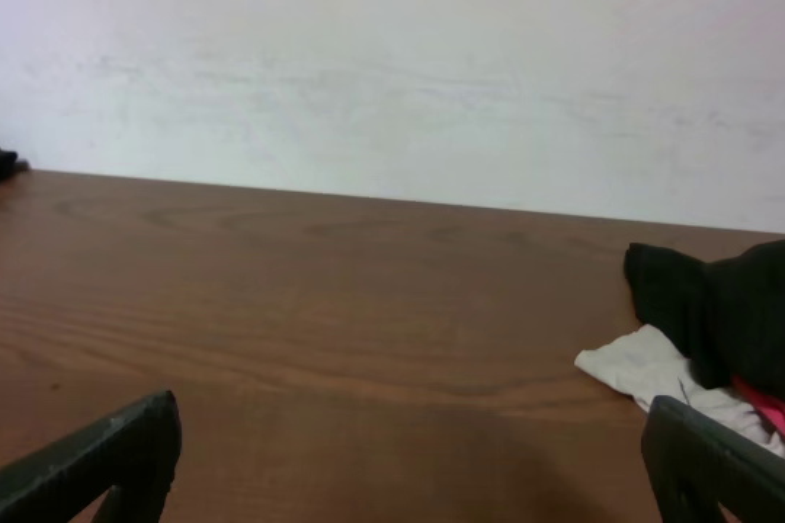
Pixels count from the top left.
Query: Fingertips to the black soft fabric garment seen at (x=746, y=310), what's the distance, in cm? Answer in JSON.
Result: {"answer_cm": 30.8}
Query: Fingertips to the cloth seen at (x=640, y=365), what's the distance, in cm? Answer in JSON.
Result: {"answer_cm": 31.7}
